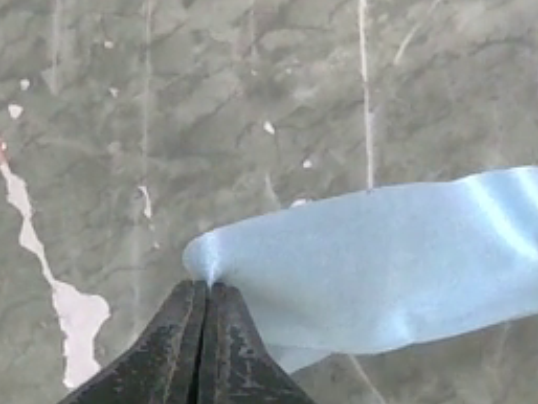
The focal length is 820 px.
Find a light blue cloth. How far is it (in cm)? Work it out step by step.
Location: (379, 271)
Edge pixels: (370, 191), (406, 344)
Span in pixels = √((406 - 370)² + (344 - 191)²) = 157 px
True span ≈ 3.6 cm
Depth = focal length · true span / span in pixels = 820 · 3.6 / 157 = 18.8 cm
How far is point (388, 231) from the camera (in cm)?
18.2
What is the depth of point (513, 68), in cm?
30.8
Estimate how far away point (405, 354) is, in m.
0.283
